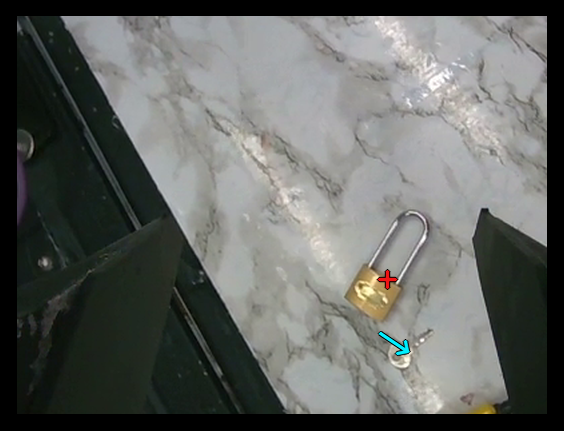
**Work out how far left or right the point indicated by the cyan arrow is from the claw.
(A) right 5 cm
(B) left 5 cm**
A

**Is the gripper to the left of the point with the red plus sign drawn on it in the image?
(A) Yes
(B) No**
A

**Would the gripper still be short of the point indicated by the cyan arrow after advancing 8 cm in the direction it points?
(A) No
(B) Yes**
A

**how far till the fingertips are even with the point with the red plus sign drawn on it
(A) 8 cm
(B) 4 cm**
A

